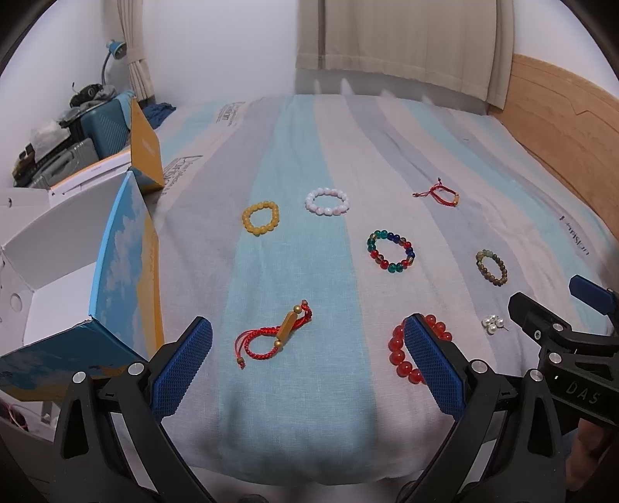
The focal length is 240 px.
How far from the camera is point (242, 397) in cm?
17.6

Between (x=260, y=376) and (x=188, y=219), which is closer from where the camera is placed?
(x=260, y=376)

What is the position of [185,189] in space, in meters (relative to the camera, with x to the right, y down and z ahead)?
(-0.245, -0.131, 0.419)

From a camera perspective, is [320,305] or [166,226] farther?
[166,226]

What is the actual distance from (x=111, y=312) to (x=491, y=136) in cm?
137.7

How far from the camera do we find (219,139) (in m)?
0.661

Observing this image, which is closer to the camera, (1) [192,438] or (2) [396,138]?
(1) [192,438]

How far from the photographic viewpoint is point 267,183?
0.419 m

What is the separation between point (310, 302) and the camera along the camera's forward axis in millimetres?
246

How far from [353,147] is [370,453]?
0.624 metres

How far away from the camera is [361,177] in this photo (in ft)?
1.442

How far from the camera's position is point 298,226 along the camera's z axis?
1.075 feet

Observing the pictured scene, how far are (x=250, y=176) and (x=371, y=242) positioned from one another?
0.933 ft

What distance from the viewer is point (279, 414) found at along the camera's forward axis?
0.546ft

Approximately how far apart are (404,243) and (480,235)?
0.159 metres

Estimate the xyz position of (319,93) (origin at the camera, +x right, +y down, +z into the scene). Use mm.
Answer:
(60, -848, 1049)

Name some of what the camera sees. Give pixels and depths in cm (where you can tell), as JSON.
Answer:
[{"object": "box", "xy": [128, 248], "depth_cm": 18.8}, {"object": "red cord bracelet", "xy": [273, 335]}]

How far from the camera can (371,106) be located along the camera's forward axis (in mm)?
889
